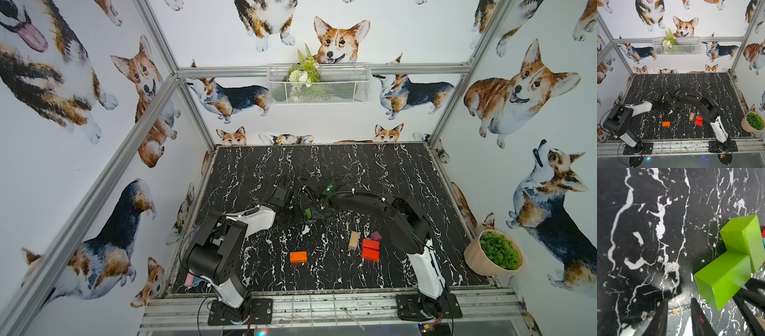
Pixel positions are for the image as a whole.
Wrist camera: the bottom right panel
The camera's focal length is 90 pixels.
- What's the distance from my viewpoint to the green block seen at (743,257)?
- 10.1cm
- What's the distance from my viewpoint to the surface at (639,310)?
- 8.5cm
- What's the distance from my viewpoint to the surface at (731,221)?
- 11.9cm
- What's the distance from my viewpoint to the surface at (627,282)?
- 7.8cm
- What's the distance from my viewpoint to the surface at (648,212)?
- 7.8cm
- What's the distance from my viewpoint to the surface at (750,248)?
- 10.1cm
